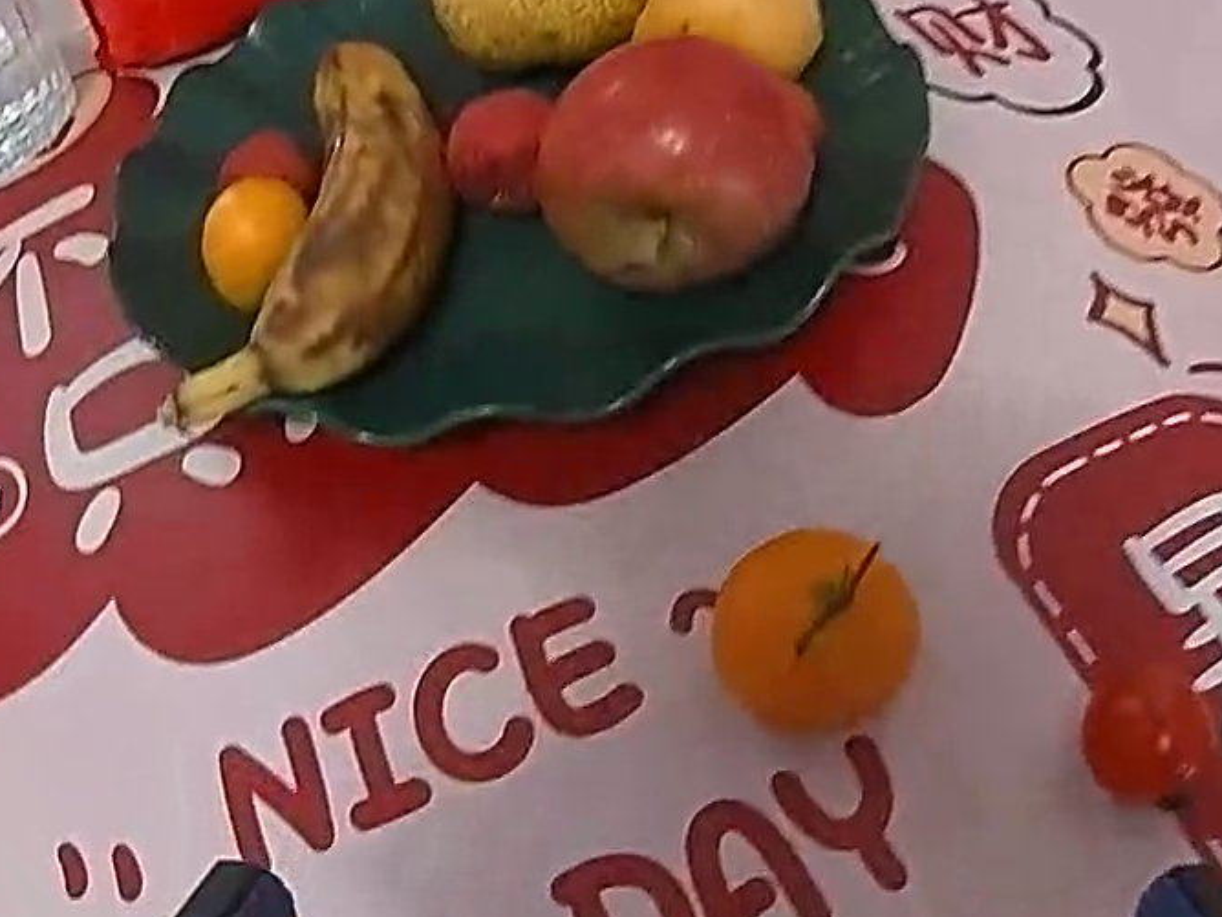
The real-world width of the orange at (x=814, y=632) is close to 3.9 centimetres.
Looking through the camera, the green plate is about 27.8 centimetres away.
